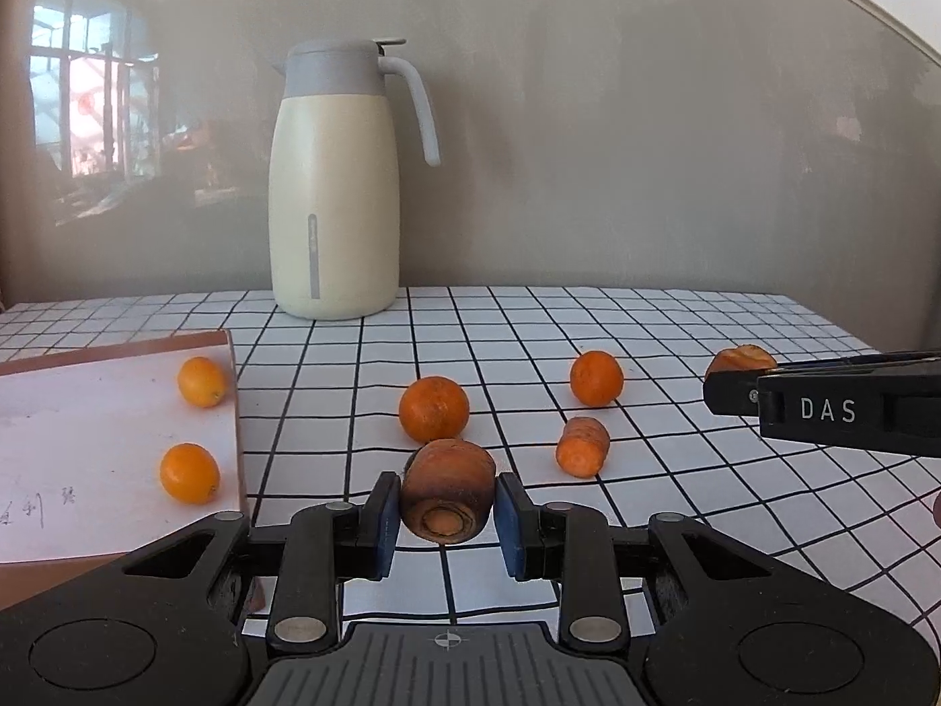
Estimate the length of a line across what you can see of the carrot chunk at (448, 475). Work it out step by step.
Real size ≈ 3.2 cm
Endpoints: (443, 545), (451, 438)
Size in the image = sqrt((451 - 443)^2 + (545 - 438)^2) = 107 px
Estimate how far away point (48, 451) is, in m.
0.253
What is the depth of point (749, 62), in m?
0.524
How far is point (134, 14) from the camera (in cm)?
42.6
